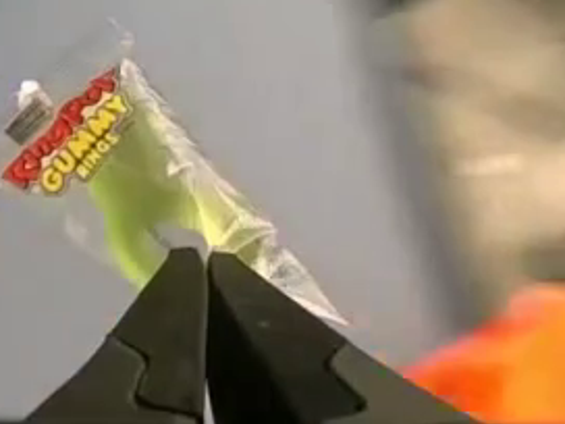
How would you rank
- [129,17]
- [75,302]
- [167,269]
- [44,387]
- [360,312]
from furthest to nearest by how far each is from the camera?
1. [360,312]
2. [129,17]
3. [75,302]
4. [44,387]
5. [167,269]

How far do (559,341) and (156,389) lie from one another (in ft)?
1.452

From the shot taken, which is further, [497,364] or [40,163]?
[497,364]

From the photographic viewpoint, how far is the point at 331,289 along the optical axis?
46.9cm

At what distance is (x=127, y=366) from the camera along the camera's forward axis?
65 mm

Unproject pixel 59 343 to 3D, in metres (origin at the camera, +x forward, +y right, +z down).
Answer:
(0.317, -0.108, 0.065)

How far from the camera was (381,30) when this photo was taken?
2.195ft

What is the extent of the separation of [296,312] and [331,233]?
411mm

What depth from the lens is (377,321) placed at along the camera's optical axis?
487 millimetres

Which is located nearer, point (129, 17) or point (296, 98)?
point (129, 17)

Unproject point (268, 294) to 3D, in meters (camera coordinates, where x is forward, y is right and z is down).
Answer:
(0.089, -0.002, 0.010)

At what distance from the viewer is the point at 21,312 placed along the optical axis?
0.309m

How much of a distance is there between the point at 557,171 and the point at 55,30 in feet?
9.747

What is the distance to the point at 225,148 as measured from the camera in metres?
0.454

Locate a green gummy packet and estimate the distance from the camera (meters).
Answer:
(119,165), 0.120 meters

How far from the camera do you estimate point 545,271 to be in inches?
104.29

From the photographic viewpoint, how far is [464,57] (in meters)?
2.983

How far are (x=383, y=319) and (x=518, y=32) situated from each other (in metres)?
3.253
